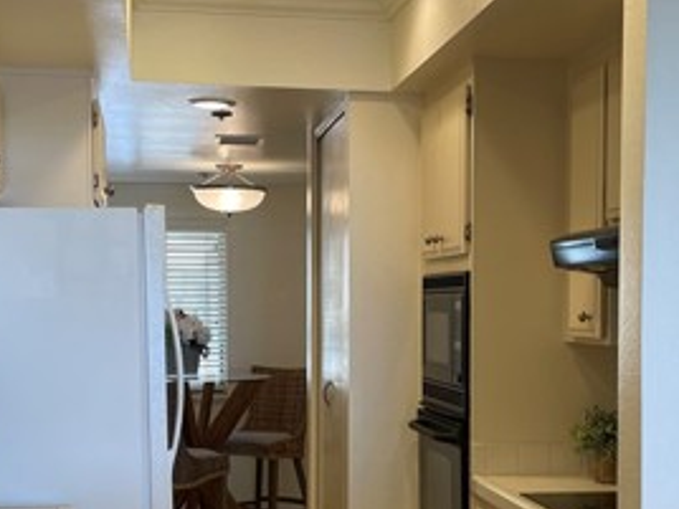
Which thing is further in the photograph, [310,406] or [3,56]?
[310,406]

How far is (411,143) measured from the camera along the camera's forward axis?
4.10m

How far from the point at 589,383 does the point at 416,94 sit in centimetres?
129

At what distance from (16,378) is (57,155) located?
1.01 m

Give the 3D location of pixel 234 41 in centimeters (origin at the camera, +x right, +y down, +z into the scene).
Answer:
(-38, -75, 392)

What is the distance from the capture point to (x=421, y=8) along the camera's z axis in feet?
11.7

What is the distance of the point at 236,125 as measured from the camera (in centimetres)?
476

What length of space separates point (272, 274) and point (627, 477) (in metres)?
5.33

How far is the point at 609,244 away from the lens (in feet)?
8.04

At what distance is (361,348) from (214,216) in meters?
3.54

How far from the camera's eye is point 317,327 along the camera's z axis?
16.0 ft

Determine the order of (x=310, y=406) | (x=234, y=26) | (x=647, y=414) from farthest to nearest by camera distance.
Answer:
(x=310, y=406) → (x=234, y=26) → (x=647, y=414)

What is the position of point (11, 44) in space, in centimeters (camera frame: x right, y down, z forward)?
(-97, -62, 324)

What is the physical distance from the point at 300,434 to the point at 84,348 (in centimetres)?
377

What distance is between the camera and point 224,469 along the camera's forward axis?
19.3 feet

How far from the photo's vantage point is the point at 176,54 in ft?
12.7

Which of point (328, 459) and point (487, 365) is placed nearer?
point (487, 365)

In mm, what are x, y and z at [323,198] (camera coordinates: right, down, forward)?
(-73, -238, 4740)

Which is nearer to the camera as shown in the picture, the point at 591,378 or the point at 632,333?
the point at 632,333

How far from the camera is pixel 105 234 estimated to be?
3.07m

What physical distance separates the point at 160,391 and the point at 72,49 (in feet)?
3.57

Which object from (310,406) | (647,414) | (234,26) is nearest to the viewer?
(647,414)

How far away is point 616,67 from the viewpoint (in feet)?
10.3
